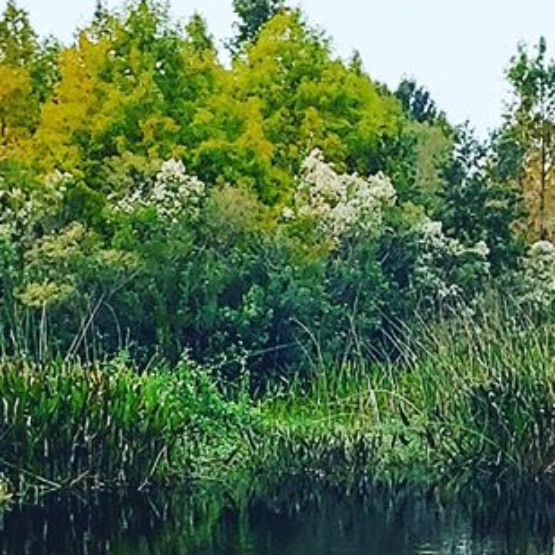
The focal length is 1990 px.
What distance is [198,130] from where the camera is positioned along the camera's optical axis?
91.3ft

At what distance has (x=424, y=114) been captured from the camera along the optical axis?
184ft

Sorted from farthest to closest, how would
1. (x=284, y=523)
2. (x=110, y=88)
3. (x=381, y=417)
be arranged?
(x=110, y=88), (x=381, y=417), (x=284, y=523)

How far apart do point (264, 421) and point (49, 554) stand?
5.60 metres

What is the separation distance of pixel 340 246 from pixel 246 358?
2764 millimetres

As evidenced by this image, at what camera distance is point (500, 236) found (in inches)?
1069

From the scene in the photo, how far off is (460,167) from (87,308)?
20.1 feet

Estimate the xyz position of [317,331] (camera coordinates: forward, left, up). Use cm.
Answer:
(2440, -48, -66)

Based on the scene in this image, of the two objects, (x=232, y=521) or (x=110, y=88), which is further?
(x=110, y=88)

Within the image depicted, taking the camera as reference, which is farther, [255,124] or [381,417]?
[255,124]

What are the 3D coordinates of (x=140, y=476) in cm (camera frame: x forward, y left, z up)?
(1966, 135, -198)

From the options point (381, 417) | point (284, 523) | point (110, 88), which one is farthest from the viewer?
point (110, 88)

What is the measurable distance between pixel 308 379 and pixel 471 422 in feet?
12.8

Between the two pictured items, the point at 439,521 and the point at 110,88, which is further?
the point at 110,88

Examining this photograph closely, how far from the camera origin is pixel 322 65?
2999 cm

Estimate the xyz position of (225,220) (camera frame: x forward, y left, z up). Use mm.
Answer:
(25184, 659, 727)

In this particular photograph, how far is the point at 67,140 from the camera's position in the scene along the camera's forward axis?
27.7 metres

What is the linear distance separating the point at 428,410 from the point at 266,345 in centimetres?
361

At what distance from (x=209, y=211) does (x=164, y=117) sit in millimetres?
3004

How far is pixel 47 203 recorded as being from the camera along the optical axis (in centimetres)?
2591

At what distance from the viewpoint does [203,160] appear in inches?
1091

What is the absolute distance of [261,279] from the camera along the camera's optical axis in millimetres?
24555

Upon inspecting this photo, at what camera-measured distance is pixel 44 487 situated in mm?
18988
